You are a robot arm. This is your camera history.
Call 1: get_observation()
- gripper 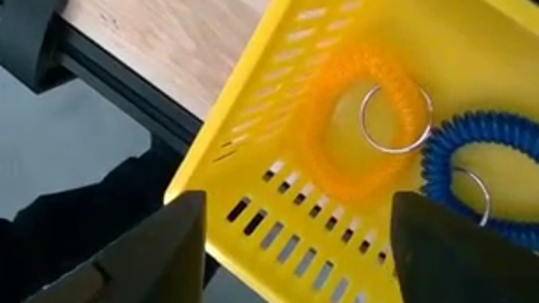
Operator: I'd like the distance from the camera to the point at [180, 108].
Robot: 23.9 centimeters
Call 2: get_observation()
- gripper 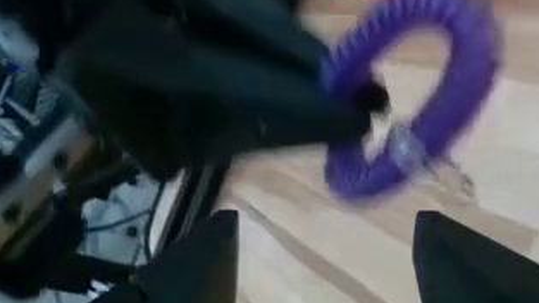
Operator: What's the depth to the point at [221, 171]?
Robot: 68.6 centimeters
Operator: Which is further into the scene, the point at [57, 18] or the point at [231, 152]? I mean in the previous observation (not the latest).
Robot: the point at [57, 18]
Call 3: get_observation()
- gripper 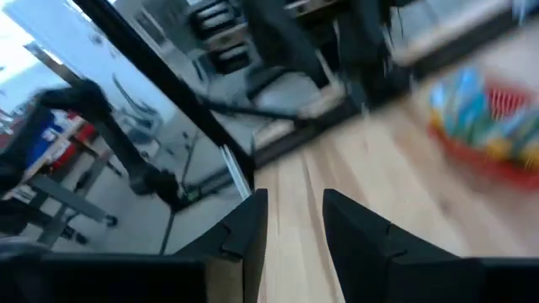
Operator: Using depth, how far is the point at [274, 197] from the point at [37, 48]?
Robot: 433.7 centimeters
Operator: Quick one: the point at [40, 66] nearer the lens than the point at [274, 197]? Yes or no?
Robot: no
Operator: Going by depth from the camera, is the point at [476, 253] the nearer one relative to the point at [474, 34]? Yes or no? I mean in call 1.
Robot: yes
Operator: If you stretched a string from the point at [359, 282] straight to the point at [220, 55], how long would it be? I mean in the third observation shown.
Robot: 20.8 centimeters
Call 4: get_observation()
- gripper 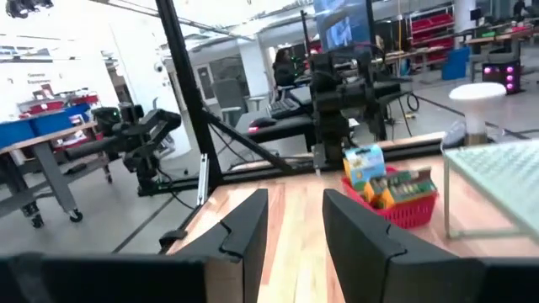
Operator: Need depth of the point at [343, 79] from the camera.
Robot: 64.0 centimeters
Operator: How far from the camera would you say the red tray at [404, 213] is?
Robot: 43.3 centimeters
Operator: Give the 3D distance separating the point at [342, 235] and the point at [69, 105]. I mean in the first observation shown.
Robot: 137.0 centimeters
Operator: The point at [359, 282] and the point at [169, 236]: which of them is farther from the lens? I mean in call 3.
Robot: the point at [169, 236]
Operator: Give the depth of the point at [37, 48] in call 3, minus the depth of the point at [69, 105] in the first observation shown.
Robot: 198.2 centimeters
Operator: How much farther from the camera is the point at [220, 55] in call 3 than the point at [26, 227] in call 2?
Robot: 5.6 centimeters
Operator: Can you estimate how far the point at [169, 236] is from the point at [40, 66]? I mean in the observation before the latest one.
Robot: 305.2 centimeters
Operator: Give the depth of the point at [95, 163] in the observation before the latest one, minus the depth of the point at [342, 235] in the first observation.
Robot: 345.2 centimeters
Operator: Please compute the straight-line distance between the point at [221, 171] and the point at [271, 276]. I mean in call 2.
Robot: 18.2 centimeters
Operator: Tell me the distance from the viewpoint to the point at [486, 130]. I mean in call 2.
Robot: 38.5 centimeters
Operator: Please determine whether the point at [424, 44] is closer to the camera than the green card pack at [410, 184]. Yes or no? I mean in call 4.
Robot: no
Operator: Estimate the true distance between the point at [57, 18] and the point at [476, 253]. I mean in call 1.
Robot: 21.5 centimeters
